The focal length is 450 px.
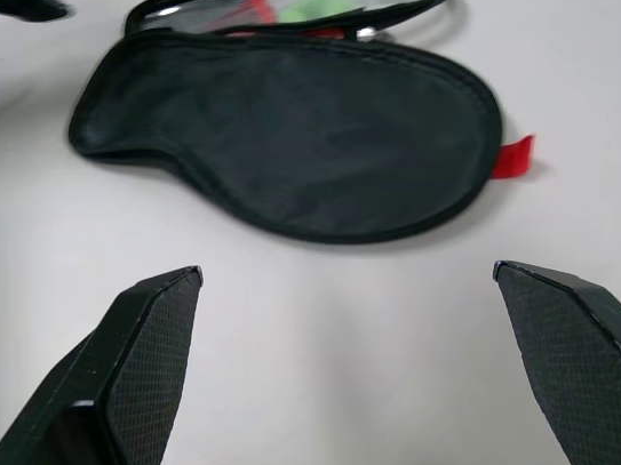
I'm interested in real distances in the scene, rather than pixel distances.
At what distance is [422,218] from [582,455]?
15.1 cm

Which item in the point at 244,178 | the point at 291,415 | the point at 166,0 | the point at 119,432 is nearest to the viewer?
the point at 119,432

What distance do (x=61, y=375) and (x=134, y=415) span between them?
12mm

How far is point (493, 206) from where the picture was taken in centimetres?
22.8

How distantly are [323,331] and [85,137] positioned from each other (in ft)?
0.612

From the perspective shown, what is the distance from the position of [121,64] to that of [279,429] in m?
0.251

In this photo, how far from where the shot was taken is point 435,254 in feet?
0.699

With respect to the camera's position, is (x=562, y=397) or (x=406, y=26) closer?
(x=562, y=397)

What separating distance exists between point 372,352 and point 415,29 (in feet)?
0.779

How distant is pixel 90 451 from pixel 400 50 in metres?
0.276

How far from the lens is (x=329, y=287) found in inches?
8.12

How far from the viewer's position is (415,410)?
164 millimetres

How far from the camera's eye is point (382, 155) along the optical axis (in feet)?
0.788

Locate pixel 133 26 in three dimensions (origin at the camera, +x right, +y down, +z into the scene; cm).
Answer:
(-13.0, -15.1, 32.8)

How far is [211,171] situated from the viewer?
0.243 metres

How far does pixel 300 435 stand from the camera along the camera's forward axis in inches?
6.59

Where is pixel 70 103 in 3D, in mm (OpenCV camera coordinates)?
(-159, -86, 295)

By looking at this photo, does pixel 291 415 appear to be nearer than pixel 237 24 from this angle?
Yes

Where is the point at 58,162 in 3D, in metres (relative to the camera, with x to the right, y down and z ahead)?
(-0.150, -0.042, 0.265)

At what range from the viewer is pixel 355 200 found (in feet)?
0.740

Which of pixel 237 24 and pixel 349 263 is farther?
pixel 237 24

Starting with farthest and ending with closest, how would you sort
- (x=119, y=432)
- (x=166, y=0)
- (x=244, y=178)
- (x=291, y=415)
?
(x=166, y=0) > (x=244, y=178) > (x=291, y=415) > (x=119, y=432)

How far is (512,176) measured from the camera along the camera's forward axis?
23.6cm
